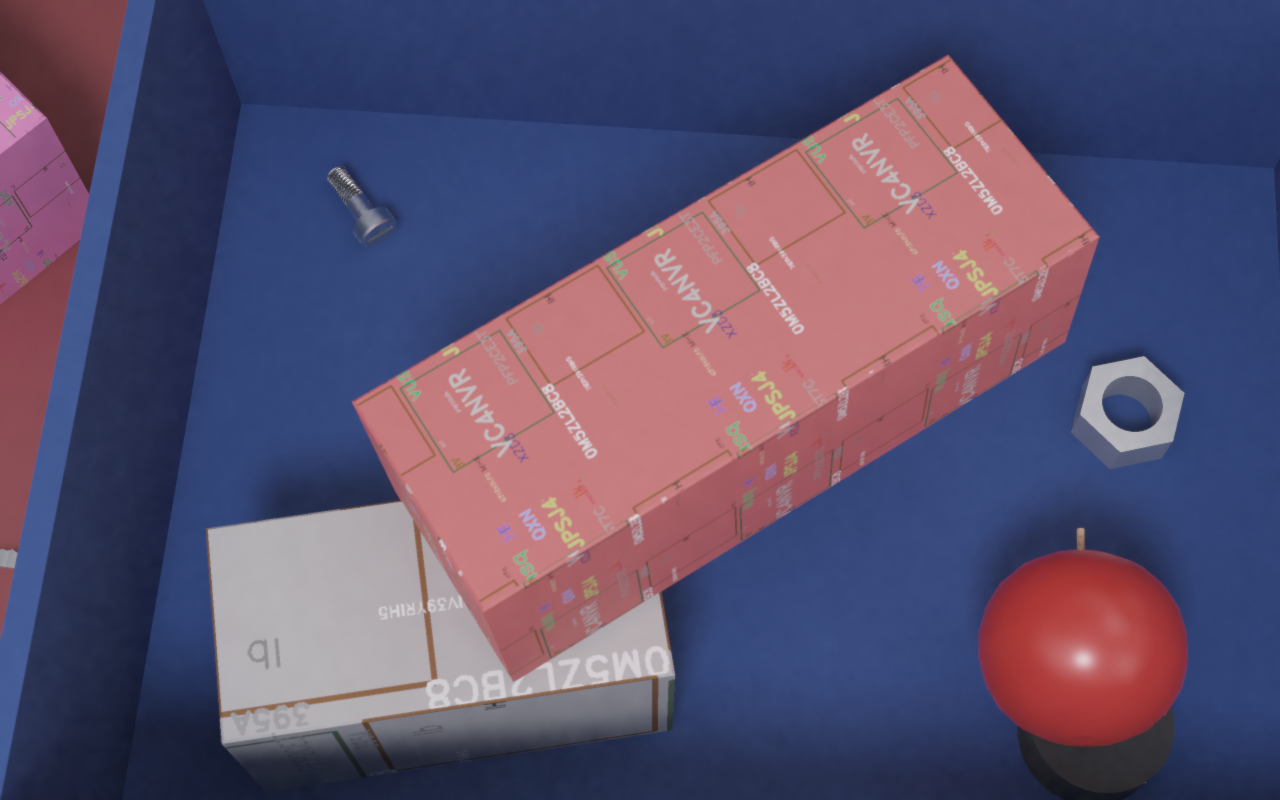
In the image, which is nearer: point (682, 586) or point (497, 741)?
point (497, 741)

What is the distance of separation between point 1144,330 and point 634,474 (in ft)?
0.84

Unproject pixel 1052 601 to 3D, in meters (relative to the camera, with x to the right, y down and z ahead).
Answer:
(0.122, 0.059, 0.589)

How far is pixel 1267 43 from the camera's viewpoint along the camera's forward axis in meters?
0.66

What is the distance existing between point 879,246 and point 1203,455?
7.73 inches

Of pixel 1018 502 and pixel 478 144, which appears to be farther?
pixel 478 144

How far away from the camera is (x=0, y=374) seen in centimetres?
70.9

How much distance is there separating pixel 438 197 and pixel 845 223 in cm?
21.7

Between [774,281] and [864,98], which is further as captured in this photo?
[864,98]

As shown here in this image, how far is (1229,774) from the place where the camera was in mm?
650

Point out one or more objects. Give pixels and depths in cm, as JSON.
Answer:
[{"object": "nut", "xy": [1140, 388], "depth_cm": 69.1}, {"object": "box", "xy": [730, 363], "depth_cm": 54.5}]

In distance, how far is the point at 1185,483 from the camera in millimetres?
688

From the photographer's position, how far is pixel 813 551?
0.68m

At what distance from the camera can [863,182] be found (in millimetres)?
565

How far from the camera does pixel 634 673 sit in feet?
1.93

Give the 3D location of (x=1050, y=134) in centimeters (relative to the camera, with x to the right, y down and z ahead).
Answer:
(14.9, -9.6, 72.3)

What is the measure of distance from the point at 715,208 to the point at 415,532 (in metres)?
0.14

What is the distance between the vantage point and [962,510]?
685mm
